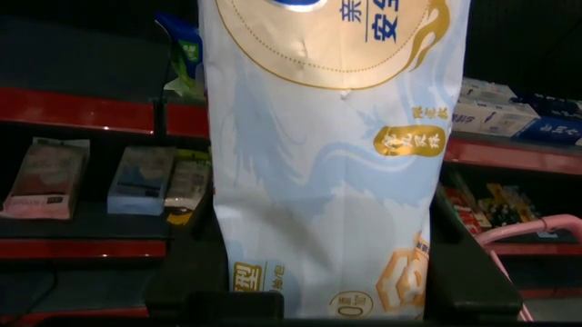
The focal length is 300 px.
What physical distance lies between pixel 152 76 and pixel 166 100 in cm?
5.6

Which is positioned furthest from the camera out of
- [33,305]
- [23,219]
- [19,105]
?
[33,305]

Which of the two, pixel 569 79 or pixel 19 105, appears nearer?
pixel 19 105

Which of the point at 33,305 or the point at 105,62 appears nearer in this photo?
the point at 105,62

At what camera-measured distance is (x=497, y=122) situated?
0.51 m

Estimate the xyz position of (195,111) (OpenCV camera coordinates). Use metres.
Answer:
(-0.118, -0.072, 0.394)

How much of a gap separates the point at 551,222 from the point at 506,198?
1.893ft

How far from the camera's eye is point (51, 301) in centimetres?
92.2

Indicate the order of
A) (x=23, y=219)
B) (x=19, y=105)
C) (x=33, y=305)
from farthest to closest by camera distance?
(x=33, y=305)
(x=23, y=219)
(x=19, y=105)

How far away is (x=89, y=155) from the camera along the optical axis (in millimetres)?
743

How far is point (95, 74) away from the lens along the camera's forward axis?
0.39m

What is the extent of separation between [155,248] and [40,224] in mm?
235

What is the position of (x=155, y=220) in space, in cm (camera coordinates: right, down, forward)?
(-30.6, 12.7, 71.0)

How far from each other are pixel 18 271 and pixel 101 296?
0.813 feet

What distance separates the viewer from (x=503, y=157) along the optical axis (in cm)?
53.5

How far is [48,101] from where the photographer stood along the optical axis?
1.191ft

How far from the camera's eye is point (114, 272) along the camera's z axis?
39.56 inches

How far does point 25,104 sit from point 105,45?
0.13 metres

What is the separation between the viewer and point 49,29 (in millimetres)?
422

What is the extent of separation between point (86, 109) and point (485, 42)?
0.84m

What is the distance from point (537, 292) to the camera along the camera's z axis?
117.3cm

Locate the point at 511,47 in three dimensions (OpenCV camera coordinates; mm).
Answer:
(565, -297, 740)

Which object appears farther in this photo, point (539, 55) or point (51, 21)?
point (539, 55)
